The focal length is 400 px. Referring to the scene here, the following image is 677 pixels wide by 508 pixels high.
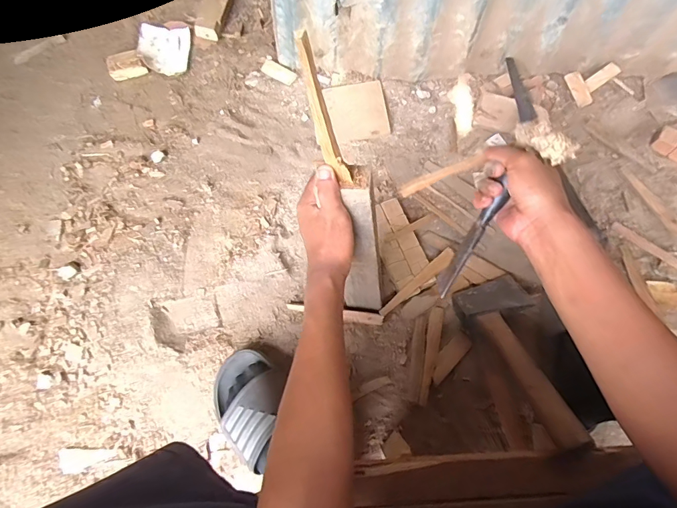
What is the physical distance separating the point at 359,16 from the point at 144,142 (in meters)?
0.443

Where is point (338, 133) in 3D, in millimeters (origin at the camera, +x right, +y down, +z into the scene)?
(1, -226, 749)

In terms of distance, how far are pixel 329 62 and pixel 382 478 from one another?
68.7 cm

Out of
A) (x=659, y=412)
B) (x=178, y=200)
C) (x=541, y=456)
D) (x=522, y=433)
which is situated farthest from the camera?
(x=178, y=200)

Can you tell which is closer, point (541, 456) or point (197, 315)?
point (541, 456)

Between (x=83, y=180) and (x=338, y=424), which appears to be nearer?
(x=338, y=424)

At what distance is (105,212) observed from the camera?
69.0cm

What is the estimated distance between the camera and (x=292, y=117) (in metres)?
0.772

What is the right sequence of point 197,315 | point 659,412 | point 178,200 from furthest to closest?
point 178,200, point 197,315, point 659,412

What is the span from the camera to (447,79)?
30.51 inches

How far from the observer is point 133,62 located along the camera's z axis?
770 millimetres

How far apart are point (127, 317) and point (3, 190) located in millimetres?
334

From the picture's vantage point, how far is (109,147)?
0.733 metres

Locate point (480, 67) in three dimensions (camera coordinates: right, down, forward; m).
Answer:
(0.273, -0.360, 0.769)

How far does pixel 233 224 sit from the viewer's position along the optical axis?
68.5cm

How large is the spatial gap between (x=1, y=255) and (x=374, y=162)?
0.649 metres

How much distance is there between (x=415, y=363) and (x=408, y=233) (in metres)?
0.206

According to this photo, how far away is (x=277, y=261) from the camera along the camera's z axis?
0.660 m

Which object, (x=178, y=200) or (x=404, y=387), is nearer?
(x=404, y=387)

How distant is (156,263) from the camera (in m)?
0.651

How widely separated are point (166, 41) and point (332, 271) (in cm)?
69.7

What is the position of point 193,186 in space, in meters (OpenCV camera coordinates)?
(-0.256, -0.119, 0.708)

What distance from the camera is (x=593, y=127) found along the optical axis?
768 millimetres
